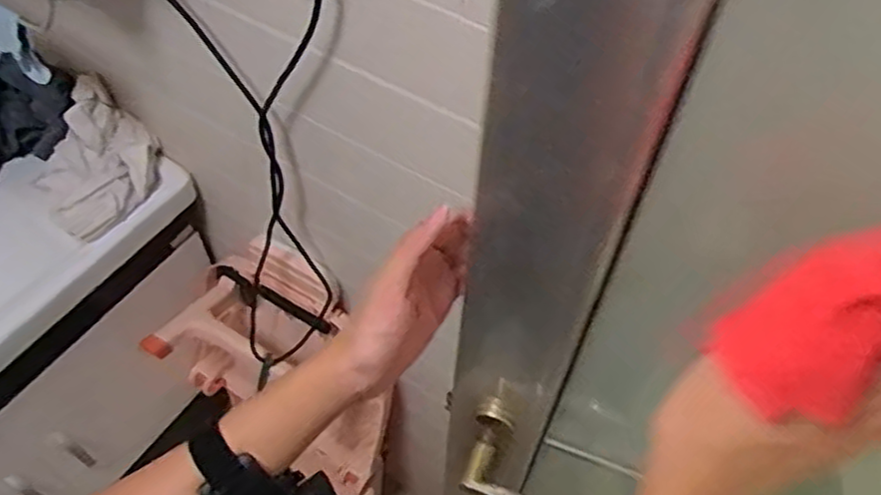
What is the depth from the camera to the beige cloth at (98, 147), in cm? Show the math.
Edges: (71, 94), (155, 185)
Real span across the line of sight ≈ 17.3 cm
Span in pixels = sqrt((155 - 71)^2 + (185 - 94)^2) = 124 px
Focal length ≈ 700 px
Distance from the camera = focal length * real span / span in pixels = 700 * 17.3 / 124 = 97.7 cm
